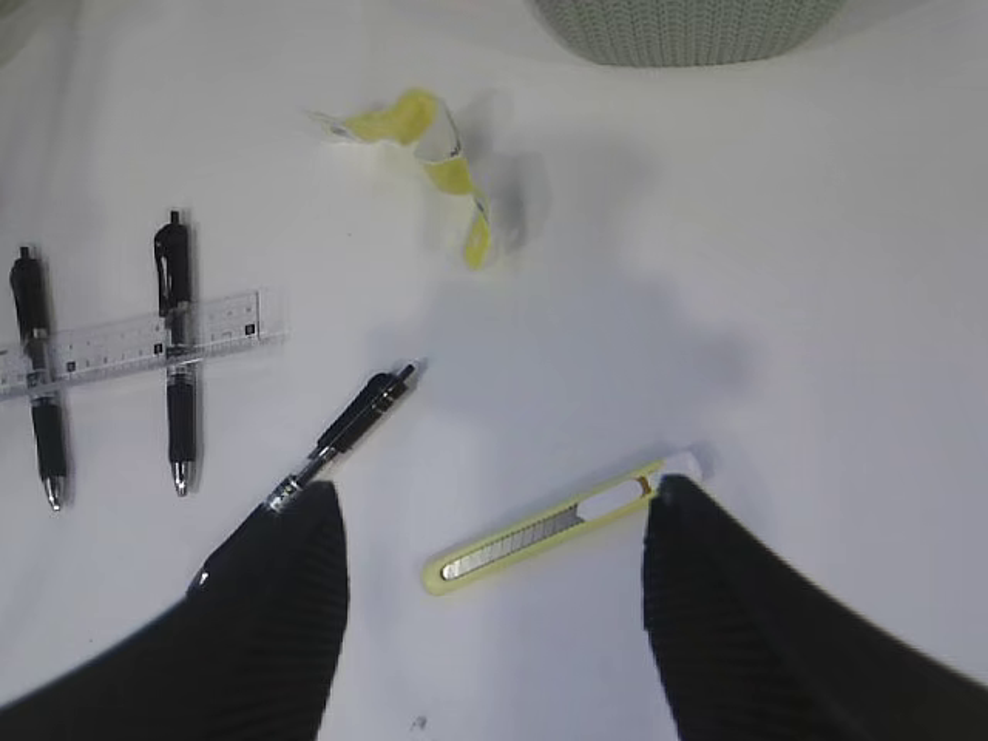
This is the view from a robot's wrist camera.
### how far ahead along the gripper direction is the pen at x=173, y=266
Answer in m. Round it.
The forward distance from the fingertips along the gripper's pointing direction to the pen at x=173, y=266 is 0.28 metres.

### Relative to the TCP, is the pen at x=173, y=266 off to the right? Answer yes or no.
no

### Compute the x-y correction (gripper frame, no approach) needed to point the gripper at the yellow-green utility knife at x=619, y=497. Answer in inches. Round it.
The in-plane displacement from the gripper axis to the yellow-green utility knife at x=619, y=497 amounts to 2 inches to the right and 4 inches down.

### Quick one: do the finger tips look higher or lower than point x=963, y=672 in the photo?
The finger tips are higher in the photo.

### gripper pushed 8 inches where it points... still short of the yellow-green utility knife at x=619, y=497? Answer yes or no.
no

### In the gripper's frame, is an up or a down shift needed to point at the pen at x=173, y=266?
In the end effector's frame, pointing straight at the pen at x=173, y=266 requires the gripper to move down.

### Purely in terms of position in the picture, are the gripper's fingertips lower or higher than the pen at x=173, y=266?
The gripper's fingertips are lower in the picture.

